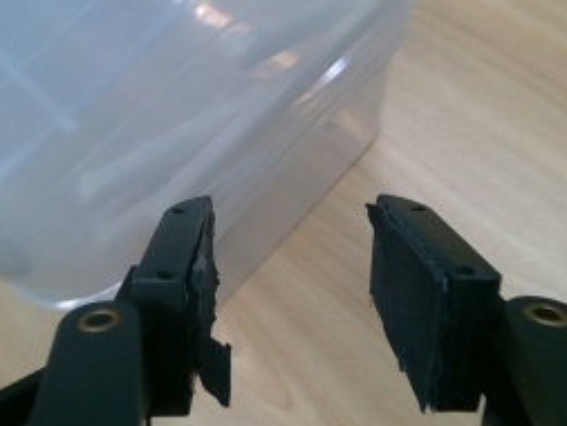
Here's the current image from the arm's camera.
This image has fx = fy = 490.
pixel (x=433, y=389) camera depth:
8 cm
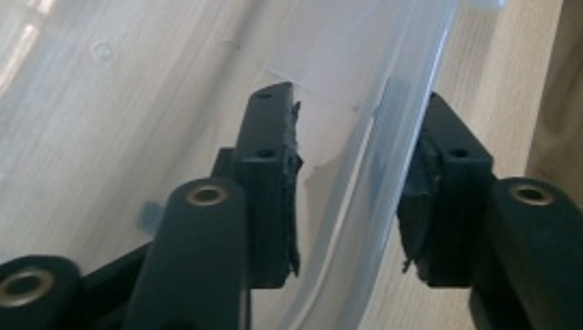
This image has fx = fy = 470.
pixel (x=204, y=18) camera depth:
17 cm
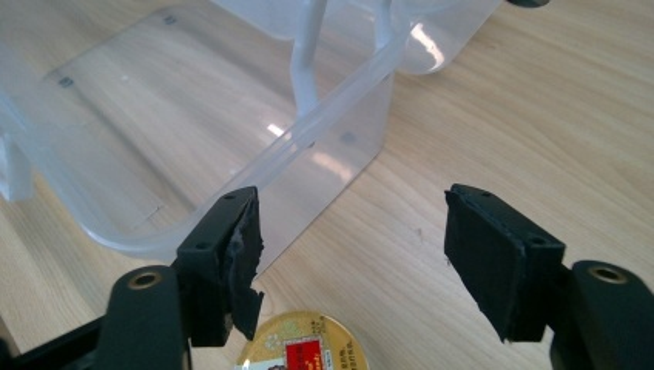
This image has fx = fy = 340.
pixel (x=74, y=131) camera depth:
29 cm
